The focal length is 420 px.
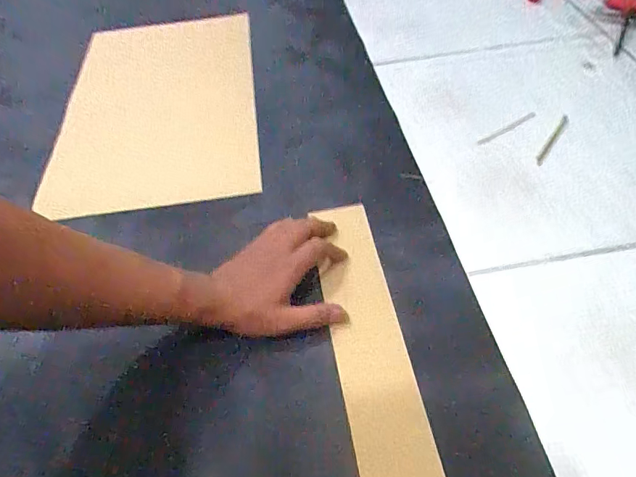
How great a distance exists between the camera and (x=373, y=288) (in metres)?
0.45

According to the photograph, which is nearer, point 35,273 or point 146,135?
point 35,273

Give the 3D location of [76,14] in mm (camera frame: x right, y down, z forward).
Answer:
(-170, -158, 299)

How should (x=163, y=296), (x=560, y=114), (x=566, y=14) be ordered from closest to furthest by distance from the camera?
1. (x=163, y=296)
2. (x=560, y=114)
3. (x=566, y=14)

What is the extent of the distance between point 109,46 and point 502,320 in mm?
424

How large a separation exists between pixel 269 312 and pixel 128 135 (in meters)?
0.22

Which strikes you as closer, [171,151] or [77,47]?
[77,47]

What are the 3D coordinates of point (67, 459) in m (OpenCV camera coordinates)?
(-0.184, 0.162, 0.311)

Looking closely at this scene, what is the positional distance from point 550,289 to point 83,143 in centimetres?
49.9

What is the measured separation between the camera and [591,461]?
35.9 cm

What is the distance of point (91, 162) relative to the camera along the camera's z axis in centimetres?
45.4

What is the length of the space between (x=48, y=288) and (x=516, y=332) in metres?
0.41

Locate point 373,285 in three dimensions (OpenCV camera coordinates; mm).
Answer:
(59, 50, 453)

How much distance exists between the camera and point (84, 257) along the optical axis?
0.32 meters

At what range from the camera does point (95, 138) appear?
42.8 centimetres

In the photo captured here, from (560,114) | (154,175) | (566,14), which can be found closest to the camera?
(154,175)

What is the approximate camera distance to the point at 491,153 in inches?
21.80

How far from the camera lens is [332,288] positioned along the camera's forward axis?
0.44 m

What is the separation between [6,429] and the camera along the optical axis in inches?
11.58

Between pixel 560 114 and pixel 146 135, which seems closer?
pixel 146 135

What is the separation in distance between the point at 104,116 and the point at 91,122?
0.061 ft

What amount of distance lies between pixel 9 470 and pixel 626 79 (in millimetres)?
840

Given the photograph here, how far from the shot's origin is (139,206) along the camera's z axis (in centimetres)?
51.2
